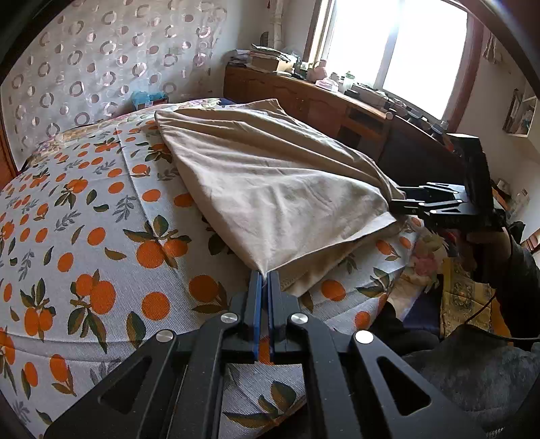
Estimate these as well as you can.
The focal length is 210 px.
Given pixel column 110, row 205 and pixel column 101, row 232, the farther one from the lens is pixel column 110, row 205.
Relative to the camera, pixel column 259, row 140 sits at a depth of 264 mm.
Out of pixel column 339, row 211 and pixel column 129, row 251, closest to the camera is pixel column 129, row 251.
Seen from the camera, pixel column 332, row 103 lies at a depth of 1110 mm.
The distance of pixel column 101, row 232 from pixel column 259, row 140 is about 218 mm.
